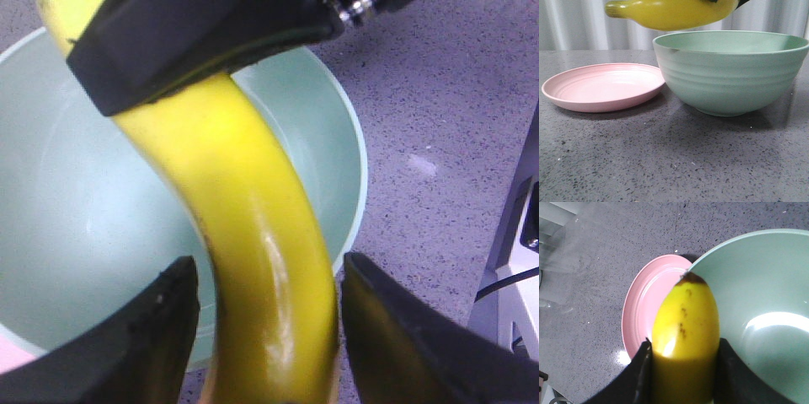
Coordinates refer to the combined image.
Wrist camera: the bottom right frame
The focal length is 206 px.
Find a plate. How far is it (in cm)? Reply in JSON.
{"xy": [644, 307], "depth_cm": 40.5}
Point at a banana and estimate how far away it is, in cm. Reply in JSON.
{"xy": [687, 324], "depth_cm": 8.8}
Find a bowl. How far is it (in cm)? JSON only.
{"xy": [766, 307], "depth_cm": 22.6}
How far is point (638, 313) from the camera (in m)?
0.408
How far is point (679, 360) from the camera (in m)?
0.086
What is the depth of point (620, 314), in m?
0.474
